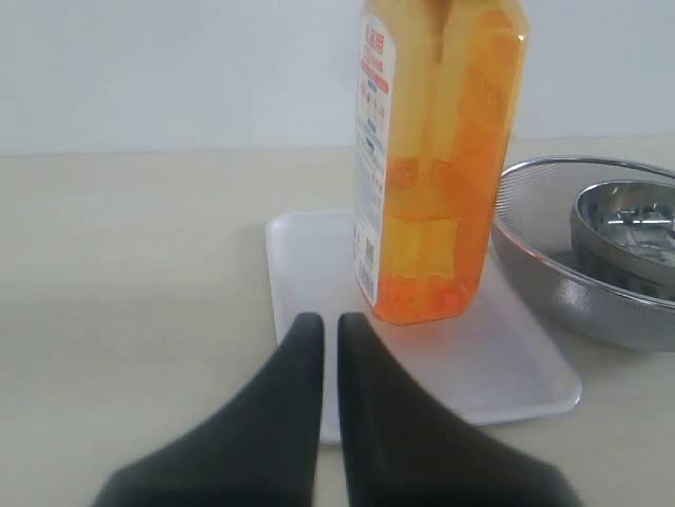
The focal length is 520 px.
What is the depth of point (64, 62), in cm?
58.2
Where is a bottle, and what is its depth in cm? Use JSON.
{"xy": [441, 60], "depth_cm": 27.7}
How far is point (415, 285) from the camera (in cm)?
34.2
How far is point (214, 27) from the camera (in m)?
0.58
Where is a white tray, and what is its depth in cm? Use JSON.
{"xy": [490, 364], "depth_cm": 37.2}
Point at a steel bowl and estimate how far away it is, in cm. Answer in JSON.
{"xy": [540, 189], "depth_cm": 48.7}
